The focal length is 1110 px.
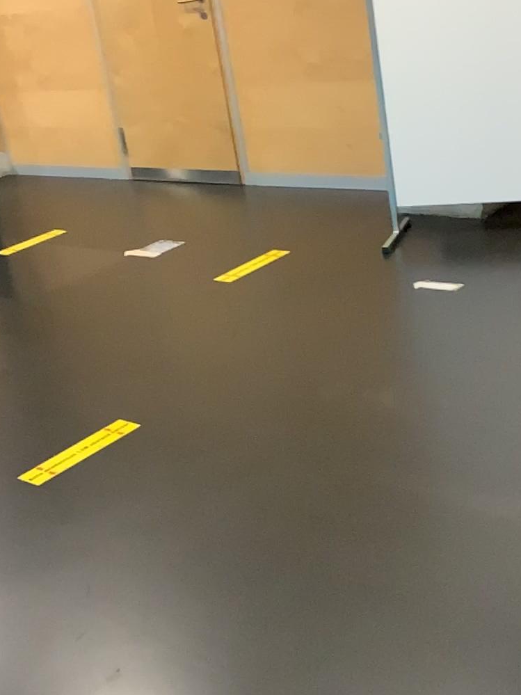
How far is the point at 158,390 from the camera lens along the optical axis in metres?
3.64

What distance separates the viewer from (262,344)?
3884 millimetres

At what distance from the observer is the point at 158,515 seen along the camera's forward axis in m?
2.88

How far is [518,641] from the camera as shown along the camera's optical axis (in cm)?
217

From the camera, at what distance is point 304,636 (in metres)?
2.30

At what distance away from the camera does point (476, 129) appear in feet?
14.7

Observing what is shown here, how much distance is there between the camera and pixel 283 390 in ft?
11.4

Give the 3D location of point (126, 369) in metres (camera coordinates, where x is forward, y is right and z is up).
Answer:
(3.86, -0.46, -0.08)

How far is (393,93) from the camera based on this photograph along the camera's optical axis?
4.53 meters

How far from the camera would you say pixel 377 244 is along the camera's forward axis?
4.78 meters
